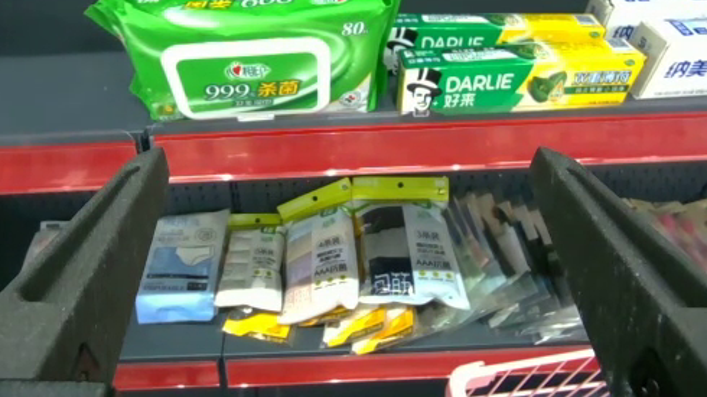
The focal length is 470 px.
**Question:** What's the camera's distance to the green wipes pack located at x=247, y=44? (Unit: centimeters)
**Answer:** Estimated at 31.0 cm.

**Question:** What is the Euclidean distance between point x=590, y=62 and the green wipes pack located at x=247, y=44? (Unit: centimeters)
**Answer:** 28.3 cm

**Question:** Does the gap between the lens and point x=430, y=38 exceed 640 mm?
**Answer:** no

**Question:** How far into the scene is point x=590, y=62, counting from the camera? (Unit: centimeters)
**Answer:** Maybe 40.4 cm.

